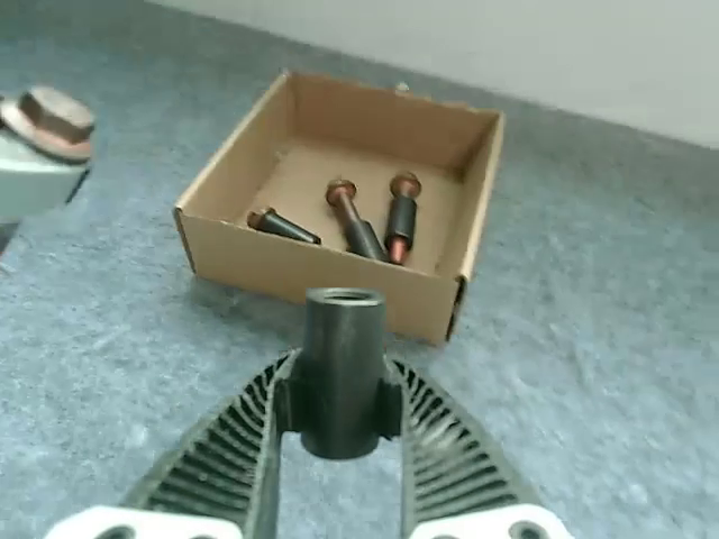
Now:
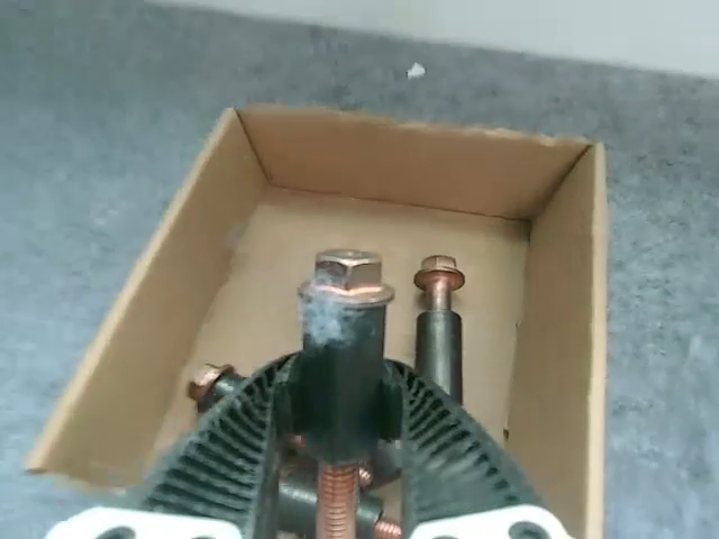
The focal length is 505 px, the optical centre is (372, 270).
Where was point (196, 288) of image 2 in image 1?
[253, 170]
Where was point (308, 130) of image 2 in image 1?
[335, 92]
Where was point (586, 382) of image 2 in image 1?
[476, 202]
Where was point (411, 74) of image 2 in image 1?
[398, 92]
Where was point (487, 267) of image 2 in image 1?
[433, 191]
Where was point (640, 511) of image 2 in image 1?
[505, 304]
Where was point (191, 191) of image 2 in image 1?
[264, 107]
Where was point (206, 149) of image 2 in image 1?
[274, 90]
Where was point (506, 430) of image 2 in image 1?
[434, 263]
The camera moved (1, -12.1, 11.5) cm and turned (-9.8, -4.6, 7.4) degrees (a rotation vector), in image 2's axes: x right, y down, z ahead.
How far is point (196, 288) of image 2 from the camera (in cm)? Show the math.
Match in image 1: (253, 170)
Lens distortion: small
Without the rotation = (253, 170) rotated by (9.8, 4.6, -7.4) degrees = (273, 93)
Disparity in y = 93 - 288 = -195 px
Pixels from centre = 93 - 270 = -177 px
Depth = (focal length × move down - pixels from centre × move ahead) / disparity = (505 × (-12.1) - (-177) × 11.5) / (-195) = (-6110.5 - (-2035.5)) / (-195) = -4075 / (-195) = 20.9 cm
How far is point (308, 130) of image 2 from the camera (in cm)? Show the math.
Match in image 1: (335, 92)
Lens distortion: small
Without the rotation = (335, 92) rotated by (9.8, 4.6, -7.4) degrees = (344, -7)
Disparity in y = -7 - 130 = -137 px
Pixels from centre = -7 - 270 = -277 px
Depth = (focal length × move down - pixels from centre × move ahead) / disparity = (505 × (-12.1) - (-277) × 11.5) / (-137) = (-6110.5 - (-3185.5)) / (-137) = -2925 / (-137) = 21.4 cm
